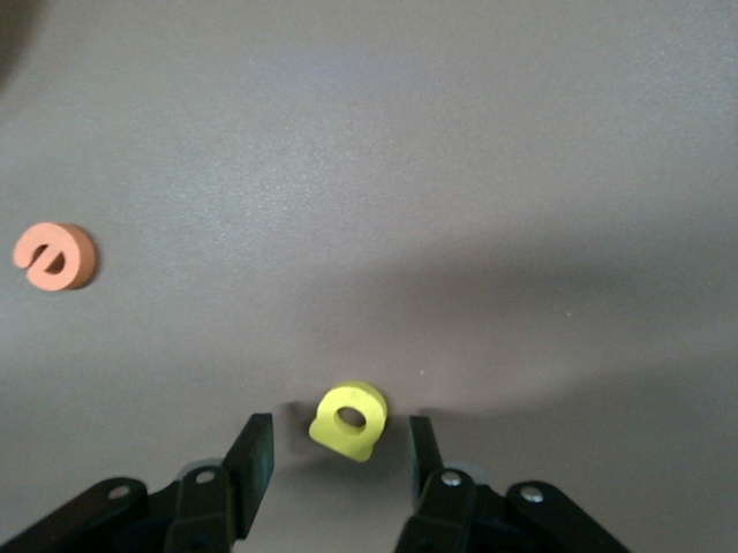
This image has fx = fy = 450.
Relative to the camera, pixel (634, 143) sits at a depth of 14.7 cm.
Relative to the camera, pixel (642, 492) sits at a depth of 15.7 cm.
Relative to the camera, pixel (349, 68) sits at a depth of 15.5 cm.
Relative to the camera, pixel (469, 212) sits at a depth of 15.5 cm.
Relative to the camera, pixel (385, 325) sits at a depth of 16.1 cm.
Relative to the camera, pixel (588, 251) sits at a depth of 15.1 cm.
